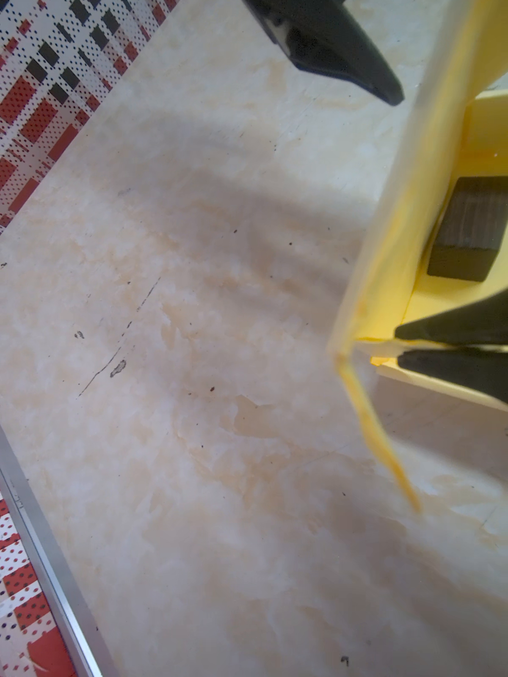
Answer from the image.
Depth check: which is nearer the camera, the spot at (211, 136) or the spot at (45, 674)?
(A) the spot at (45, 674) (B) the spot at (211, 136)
A
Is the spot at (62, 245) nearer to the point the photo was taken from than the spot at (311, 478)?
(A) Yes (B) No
B
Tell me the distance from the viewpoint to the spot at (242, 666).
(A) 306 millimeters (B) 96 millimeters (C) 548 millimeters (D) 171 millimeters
D
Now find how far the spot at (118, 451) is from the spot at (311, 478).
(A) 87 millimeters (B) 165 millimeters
B
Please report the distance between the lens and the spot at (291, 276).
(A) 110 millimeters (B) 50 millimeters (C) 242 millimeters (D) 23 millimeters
C
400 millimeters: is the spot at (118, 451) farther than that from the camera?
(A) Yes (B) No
B
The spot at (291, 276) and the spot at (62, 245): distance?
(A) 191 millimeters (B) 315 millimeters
B
